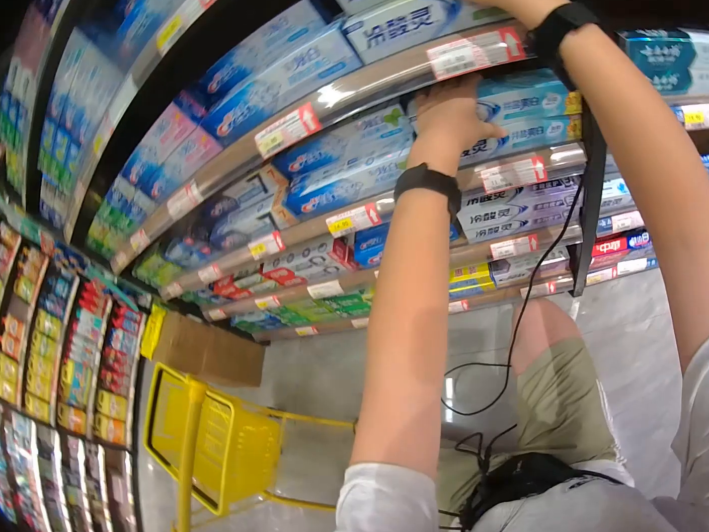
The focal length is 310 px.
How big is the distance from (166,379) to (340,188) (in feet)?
2.559

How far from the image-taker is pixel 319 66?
288 millimetres

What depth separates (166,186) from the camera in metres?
0.463

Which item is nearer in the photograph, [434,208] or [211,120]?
[434,208]

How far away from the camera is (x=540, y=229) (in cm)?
50.2

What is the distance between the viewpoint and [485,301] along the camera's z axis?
750mm

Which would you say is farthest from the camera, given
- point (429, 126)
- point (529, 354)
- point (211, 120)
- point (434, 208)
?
point (529, 354)

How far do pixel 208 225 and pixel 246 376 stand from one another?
32.12 inches

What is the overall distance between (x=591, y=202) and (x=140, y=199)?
0.822 metres

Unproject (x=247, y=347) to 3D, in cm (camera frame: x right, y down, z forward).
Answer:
(-43.0, 31.6, 114.4)

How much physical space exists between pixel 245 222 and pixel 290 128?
269 millimetres

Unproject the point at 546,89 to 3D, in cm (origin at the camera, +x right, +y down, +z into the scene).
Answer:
(21.7, -21.5, 27.1)

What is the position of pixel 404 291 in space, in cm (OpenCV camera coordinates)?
(3.6, 1.8, 22.4)

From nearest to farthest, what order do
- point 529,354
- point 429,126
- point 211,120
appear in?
point 429,126 → point 211,120 → point 529,354

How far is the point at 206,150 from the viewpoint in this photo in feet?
1.317

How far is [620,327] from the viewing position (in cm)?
57.1

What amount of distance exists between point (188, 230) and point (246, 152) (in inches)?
12.58

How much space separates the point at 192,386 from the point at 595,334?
893mm

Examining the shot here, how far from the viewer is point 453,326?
0.897 m

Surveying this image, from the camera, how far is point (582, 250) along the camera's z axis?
1.686ft

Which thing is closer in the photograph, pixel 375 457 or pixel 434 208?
pixel 375 457

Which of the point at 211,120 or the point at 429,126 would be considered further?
the point at 211,120

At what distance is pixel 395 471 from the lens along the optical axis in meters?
0.168
